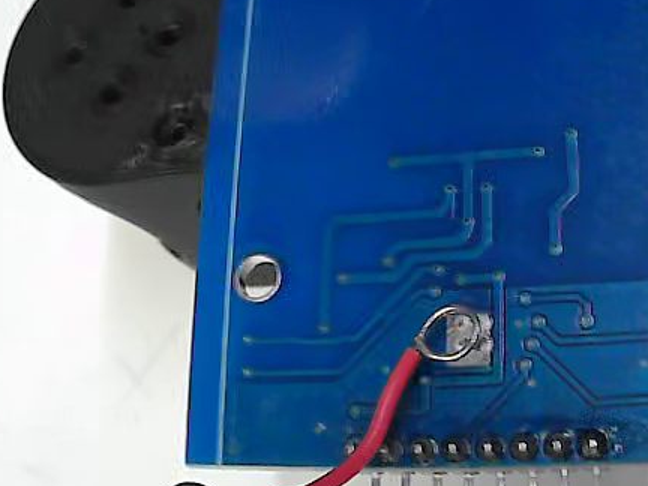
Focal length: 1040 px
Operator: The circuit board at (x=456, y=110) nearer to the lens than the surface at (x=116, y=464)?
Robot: Yes
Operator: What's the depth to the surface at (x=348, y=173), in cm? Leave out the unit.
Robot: 17.1
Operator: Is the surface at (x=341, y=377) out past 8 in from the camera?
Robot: No
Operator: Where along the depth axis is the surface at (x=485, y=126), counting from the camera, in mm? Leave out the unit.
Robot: 165
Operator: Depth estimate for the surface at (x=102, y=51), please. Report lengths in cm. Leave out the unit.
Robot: 20.4
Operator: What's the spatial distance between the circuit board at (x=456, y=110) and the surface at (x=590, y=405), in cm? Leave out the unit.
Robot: 5.3
